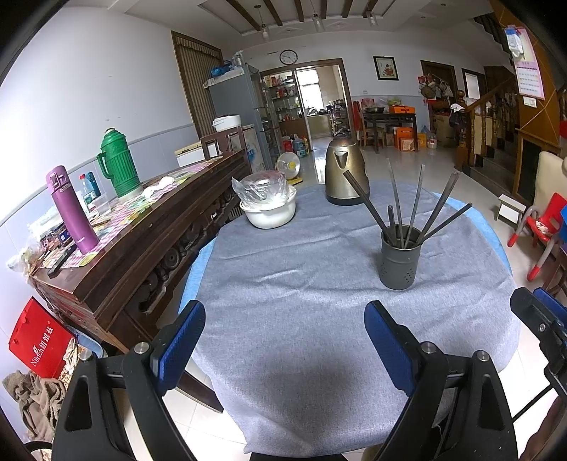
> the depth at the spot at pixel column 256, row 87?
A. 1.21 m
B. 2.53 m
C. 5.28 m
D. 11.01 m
B.
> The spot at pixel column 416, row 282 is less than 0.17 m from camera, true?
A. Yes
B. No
B.
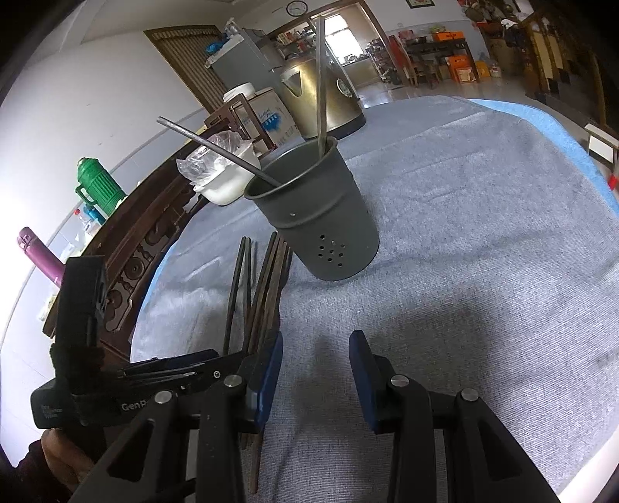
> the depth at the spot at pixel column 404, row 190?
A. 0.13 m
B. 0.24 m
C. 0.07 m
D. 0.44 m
B.
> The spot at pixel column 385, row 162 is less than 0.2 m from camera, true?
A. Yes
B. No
B.
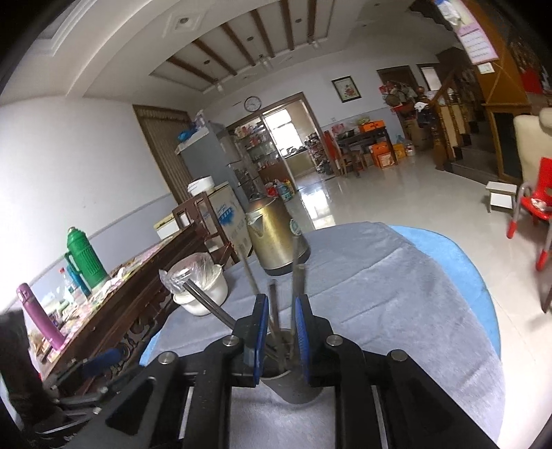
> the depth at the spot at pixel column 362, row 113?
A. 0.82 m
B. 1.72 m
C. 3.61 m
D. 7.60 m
C.
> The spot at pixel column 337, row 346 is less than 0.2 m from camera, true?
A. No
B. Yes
B.
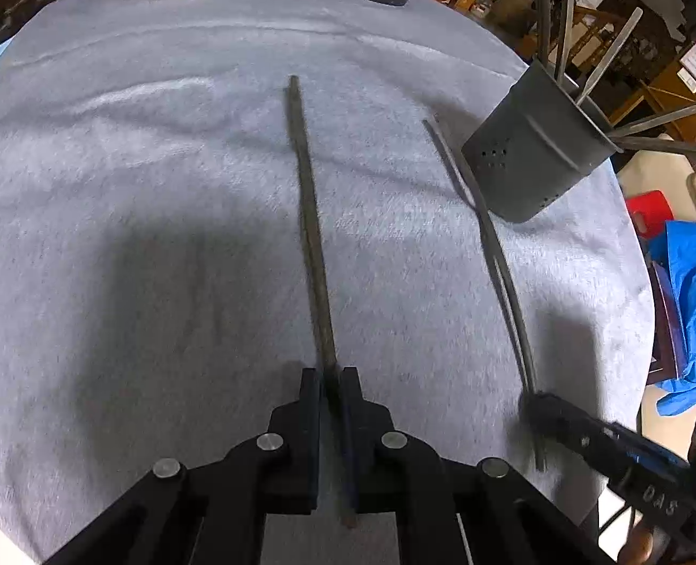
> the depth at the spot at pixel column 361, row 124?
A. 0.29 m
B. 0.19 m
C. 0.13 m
B.
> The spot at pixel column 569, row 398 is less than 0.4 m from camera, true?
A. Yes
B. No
A.
